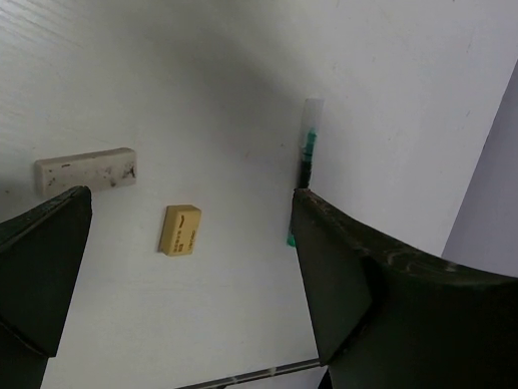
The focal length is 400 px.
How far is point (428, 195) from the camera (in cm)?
61.2
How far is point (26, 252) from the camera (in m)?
0.098
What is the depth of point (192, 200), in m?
0.280
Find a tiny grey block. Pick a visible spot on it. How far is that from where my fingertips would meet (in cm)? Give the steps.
Where the fingertips would meet: pixel (189, 196), depth ≈ 14.9 cm
Tiny grey block: pixel (112, 168), depth ≈ 21.9 cm
Forward = object depth − fingertip depth = 21.9 − 14.9 = 7.0 cm
Right of the fingertips ≈ -4.5 cm
Down from the fingertips ≈ -0.7 cm
Straight-line distance = √(forward² + right² + down²) = √(7.0² + (-4.5)² + (-0.7)²) = 8.4 cm
